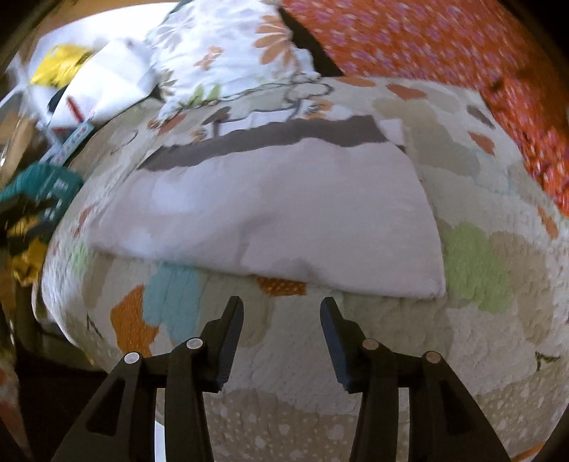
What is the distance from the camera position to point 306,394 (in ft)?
0.398

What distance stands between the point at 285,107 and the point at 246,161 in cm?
19.2

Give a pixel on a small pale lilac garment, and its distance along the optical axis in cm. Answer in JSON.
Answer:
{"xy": [270, 210], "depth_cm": 17.6}

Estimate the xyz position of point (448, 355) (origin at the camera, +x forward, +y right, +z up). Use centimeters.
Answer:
(10.7, 12.0, -8.0)

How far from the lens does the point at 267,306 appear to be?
163mm

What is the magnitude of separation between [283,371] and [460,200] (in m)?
0.242

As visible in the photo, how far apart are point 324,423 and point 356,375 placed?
7.9 centimetres

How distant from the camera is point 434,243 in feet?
0.441

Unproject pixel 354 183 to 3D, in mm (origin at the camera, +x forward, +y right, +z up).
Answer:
(177, 64, 52)

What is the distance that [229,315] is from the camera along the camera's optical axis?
0.101m

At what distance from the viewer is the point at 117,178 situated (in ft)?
1.204

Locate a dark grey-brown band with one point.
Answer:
(270, 140)

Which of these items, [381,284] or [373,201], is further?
[373,201]

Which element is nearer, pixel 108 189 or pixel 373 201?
pixel 373 201

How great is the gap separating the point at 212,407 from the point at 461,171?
1.197 feet

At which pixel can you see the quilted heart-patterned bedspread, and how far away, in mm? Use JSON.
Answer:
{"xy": [402, 327], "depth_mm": 130}

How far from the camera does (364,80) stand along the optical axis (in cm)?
36.2

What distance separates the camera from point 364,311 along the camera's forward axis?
14.4 cm

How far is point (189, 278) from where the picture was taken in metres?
0.192

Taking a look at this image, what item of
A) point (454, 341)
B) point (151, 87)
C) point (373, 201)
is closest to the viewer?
point (454, 341)
